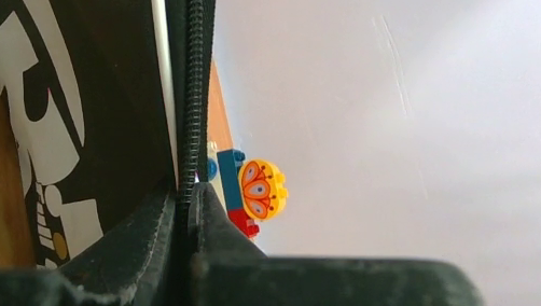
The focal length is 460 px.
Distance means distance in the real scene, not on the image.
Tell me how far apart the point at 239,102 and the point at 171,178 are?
21.96 inches

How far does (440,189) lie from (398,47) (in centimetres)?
19.3

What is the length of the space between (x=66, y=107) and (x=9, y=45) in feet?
0.21

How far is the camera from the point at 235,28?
672 mm

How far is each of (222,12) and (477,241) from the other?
46.4cm

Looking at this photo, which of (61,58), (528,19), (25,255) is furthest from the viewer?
(528,19)

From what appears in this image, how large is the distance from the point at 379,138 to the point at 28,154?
0.51 meters

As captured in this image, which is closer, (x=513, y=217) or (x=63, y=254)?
(x=63, y=254)

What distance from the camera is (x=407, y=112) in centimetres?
64.1

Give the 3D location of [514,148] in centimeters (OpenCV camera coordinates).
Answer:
(30.1, -0.7, 62.3)

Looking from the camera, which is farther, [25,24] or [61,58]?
[25,24]

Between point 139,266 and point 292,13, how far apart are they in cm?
62.3

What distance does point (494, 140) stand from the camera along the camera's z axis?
2.055ft

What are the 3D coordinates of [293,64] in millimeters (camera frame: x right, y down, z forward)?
(31, -126, 662)

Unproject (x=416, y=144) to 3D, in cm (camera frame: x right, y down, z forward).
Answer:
(18.9, -1.2, 64.1)

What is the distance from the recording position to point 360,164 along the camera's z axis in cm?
65.5

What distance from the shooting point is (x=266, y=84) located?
0.67 metres

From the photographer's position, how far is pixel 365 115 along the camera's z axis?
65.0 cm

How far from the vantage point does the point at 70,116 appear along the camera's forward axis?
0.580ft

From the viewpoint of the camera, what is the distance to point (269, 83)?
26.32 inches

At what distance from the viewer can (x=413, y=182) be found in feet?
2.12

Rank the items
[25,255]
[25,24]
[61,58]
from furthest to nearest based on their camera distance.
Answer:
[25,255], [25,24], [61,58]
